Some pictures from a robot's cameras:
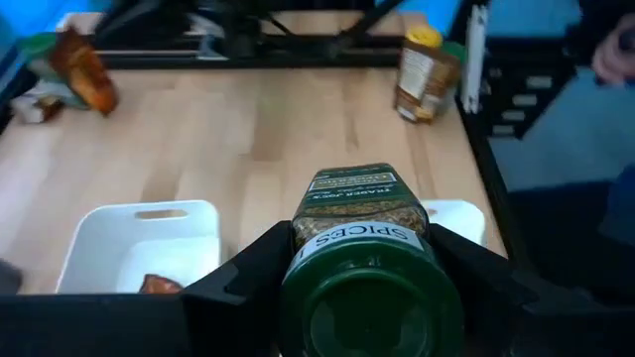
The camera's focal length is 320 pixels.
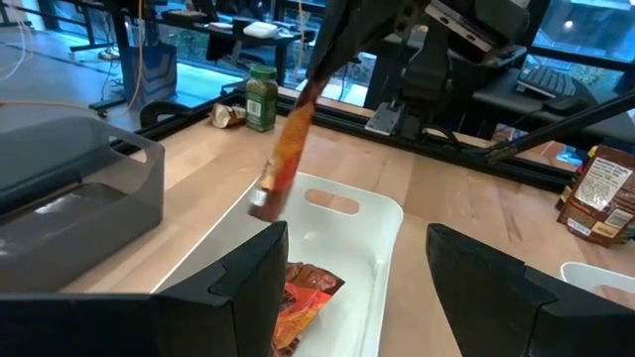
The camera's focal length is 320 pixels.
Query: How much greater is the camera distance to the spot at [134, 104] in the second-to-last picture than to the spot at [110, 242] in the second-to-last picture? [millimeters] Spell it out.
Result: One hundred sixty-six millimetres
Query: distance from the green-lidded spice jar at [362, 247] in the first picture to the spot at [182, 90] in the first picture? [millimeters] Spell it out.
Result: Five hundred fifty-five millimetres
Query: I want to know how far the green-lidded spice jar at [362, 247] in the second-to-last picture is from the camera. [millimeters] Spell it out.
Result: Seventy-one millimetres
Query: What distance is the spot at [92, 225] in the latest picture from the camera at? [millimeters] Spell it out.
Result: Two hundred seventy millimetres
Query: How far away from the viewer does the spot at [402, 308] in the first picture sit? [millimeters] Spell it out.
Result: Seventy millimetres
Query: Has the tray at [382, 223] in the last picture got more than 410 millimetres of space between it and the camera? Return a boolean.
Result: False
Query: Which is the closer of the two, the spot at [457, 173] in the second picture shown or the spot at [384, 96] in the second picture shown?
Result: The spot at [457, 173] in the second picture shown
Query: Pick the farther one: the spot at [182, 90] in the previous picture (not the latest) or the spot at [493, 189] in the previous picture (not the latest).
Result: The spot at [182, 90] in the previous picture (not the latest)
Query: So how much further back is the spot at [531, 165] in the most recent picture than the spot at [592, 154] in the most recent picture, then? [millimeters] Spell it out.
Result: One hundred fifty millimetres
